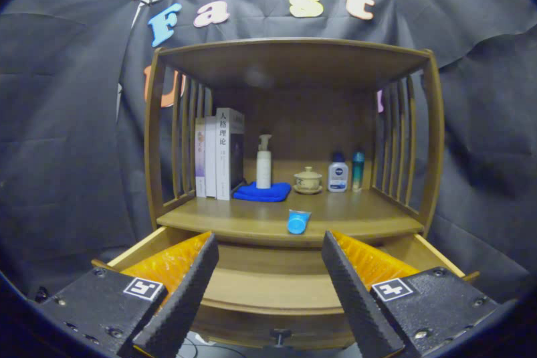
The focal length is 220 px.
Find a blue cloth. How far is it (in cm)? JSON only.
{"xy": [273, 195], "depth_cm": 55.8}
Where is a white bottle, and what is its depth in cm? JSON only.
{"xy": [338, 169], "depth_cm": 64.0}
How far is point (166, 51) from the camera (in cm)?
34.4
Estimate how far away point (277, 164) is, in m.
0.693
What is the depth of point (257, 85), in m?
0.633
